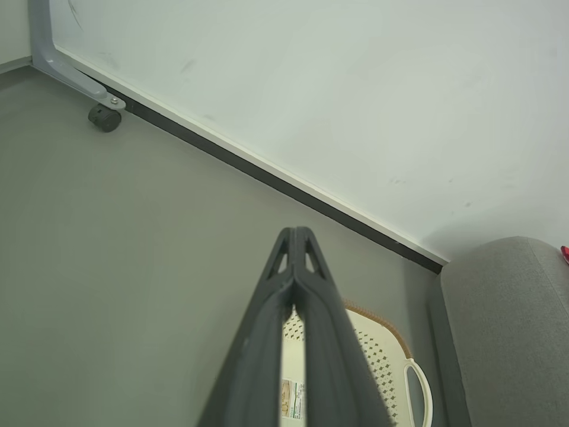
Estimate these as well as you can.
As far as I can tell, the spot at pixel column 331, row 133 is 666 mm from the camera.
As far as I can tell, the spot at pixel column 461, row 280 is 649 mm from the camera.
As far as I can tell, the spot at pixel column 567, row 134 is 571 mm from the camera.
As far as I can tell, the spot at pixel column 437, row 328 is 672 mm from the camera.
